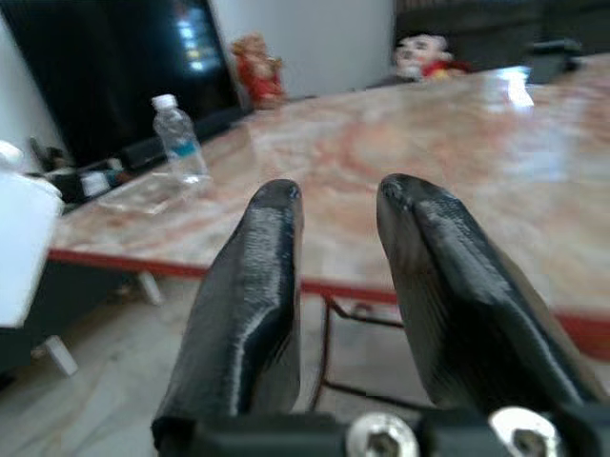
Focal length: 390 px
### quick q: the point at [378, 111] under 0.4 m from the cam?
Nope.

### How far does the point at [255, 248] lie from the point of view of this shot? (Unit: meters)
0.065

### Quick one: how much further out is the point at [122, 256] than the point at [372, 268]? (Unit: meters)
0.150

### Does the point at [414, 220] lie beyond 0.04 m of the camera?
Yep.

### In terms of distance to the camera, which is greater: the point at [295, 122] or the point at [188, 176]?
point at [295, 122]

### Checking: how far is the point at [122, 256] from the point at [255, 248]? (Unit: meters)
0.446

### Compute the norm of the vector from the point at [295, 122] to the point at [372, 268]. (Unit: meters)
0.816

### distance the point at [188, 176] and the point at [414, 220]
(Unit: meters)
0.651

